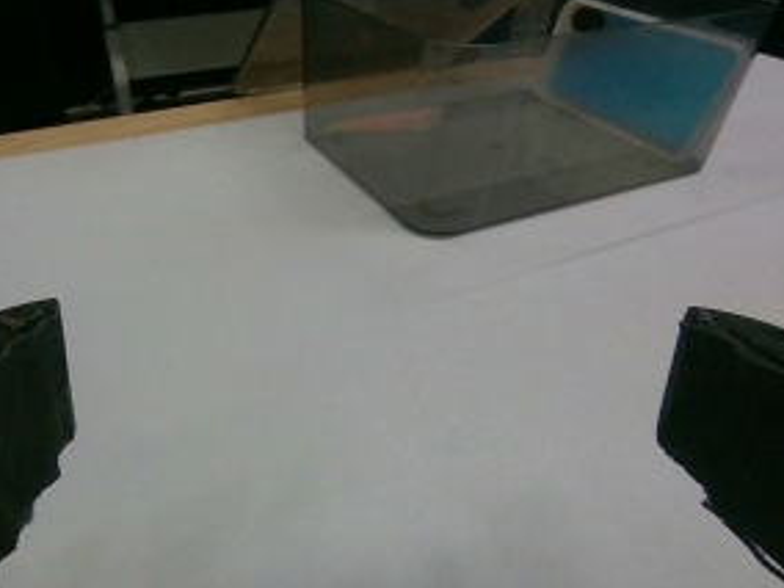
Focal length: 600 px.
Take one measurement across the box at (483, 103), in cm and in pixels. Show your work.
True size ≈ 25.3 cm
Edges: (307, 103), (730, 103)
Apparent size = 730 − 307 = 423 px
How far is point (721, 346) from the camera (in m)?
0.08
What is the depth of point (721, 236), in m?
0.32
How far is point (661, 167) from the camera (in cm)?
36.2
